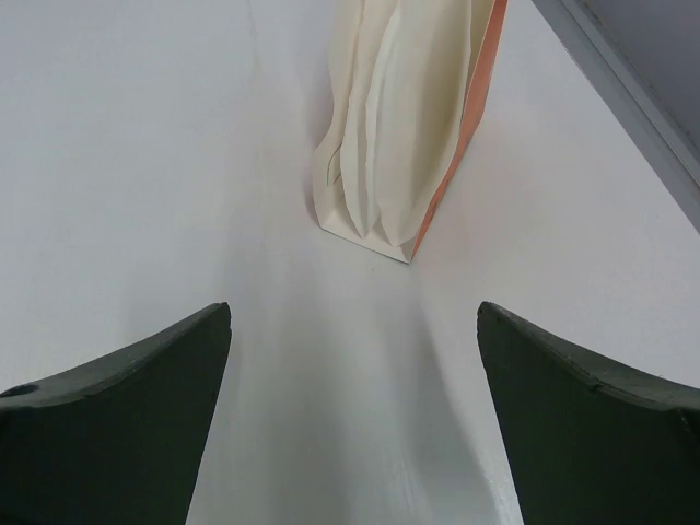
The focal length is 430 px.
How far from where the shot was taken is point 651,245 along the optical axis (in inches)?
8.88

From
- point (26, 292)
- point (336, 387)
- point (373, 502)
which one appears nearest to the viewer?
point (373, 502)

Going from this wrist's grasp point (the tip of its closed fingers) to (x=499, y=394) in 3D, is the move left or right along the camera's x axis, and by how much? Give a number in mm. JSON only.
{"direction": "right", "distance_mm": 44}

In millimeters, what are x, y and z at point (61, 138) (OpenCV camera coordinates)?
(-194, -84, 279)

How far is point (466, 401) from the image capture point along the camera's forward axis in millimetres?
191

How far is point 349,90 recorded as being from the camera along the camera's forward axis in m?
0.197

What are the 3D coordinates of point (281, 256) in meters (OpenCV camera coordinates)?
(-0.039, -0.005, 0.229)

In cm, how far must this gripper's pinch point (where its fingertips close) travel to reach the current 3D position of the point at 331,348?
6.0

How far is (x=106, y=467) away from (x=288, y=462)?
0.116 metres

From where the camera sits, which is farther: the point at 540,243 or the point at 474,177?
the point at 474,177

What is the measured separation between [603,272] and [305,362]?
15.8cm

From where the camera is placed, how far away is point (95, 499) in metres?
0.075

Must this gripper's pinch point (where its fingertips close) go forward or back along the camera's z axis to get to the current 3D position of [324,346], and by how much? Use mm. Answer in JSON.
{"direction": "forward", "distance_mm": 56}

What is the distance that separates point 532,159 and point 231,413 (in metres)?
0.218

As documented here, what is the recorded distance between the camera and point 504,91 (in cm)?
28.6

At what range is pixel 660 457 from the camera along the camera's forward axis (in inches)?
2.38

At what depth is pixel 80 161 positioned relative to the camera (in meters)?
0.269

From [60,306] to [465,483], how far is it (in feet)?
0.705

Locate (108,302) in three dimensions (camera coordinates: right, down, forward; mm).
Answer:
(-128, 19, 220)

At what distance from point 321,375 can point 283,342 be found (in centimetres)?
2.4

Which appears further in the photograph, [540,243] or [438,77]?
[540,243]

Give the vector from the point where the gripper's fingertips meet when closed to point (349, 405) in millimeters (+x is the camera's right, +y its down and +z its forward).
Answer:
(-1, 46, 42)

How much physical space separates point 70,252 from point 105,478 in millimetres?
201

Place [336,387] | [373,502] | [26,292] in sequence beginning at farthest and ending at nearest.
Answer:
1. [26,292]
2. [336,387]
3. [373,502]

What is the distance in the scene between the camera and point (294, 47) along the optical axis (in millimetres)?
315

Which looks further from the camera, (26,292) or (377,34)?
(26,292)

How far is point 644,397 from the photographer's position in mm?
69
